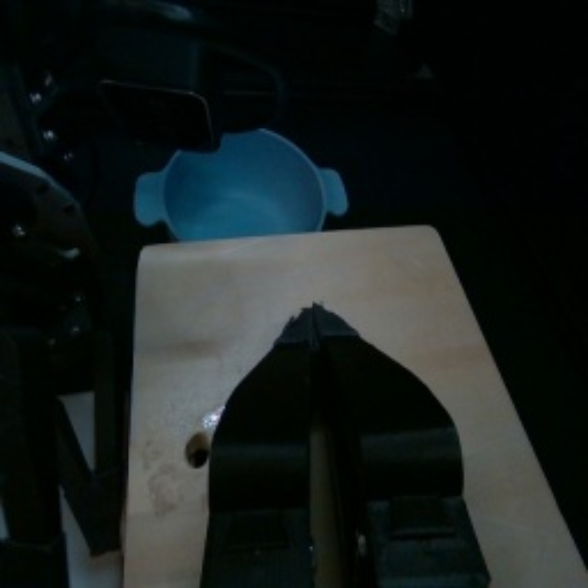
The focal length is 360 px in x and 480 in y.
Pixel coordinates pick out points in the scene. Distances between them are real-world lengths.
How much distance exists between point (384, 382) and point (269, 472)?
3.6 centimetres

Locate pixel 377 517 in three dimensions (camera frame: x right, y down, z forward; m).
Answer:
(0.016, 0.034, 0.071)

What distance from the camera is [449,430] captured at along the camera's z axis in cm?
7.4

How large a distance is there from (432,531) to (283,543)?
29 millimetres

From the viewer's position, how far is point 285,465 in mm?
72

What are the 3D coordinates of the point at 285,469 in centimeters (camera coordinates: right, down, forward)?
(-0.2, 2.6, 7.2)

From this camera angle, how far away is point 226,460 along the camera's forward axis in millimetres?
72

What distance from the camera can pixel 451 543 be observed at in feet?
0.221

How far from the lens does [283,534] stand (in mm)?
69

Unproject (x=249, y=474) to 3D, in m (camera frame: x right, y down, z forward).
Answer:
(-0.009, 0.027, 0.072)

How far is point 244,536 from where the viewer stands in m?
0.069

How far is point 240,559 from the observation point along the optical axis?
0.067 m

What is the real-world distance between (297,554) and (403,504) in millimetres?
22

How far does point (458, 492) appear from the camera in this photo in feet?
0.238

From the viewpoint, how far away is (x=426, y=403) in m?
0.082
